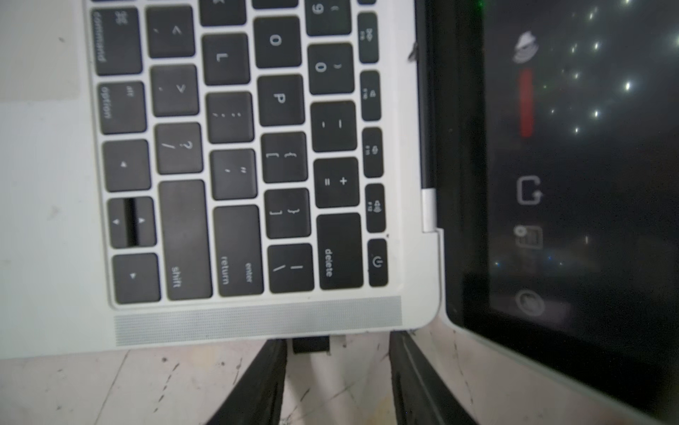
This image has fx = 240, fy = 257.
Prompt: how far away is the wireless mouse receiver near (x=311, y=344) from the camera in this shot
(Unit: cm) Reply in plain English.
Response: It's roughly 9.1 cm from the lens.

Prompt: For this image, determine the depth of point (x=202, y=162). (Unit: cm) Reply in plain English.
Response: Around 8.6 cm.

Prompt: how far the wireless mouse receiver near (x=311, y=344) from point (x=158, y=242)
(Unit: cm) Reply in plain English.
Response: Roughly 6.6 cm.

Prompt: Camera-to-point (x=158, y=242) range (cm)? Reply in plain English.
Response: Roughly 8.6 cm from the viewpoint.

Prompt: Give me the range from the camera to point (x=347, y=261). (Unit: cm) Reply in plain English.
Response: The depth is 8.9 cm.

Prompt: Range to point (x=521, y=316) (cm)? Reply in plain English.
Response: It's 6.8 cm away.

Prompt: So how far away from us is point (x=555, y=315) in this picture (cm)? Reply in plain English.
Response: Roughly 6.1 cm.

